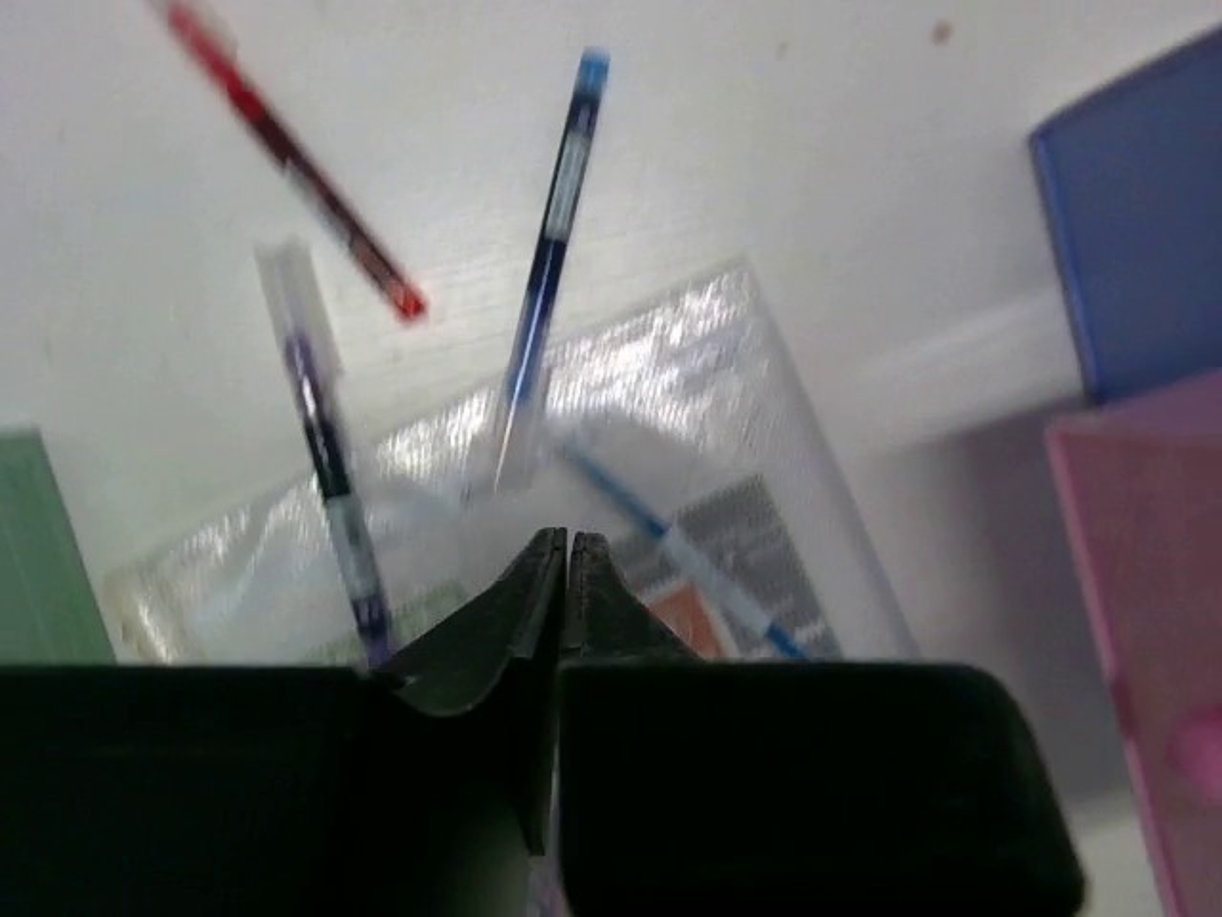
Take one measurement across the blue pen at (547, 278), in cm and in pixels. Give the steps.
Physical span ≈ 13.6 cm
Endpoints: (509, 463), (595, 50)
Span in pixels = √((595 − 509)² + (463 − 50)²) = 422 px
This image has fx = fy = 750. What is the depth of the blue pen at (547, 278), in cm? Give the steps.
Depth = focal length × physical span ÷ span in pixels = 750 × 13.6 ÷ 422 = 24.2 cm
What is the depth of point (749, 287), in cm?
25.3
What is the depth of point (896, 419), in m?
0.264
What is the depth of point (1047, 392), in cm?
26.8
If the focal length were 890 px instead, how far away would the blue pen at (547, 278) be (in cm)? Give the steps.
Depth = focal length × physical span ÷ span in pixels = 890 × 13.6 ÷ 422 = 28.7 cm
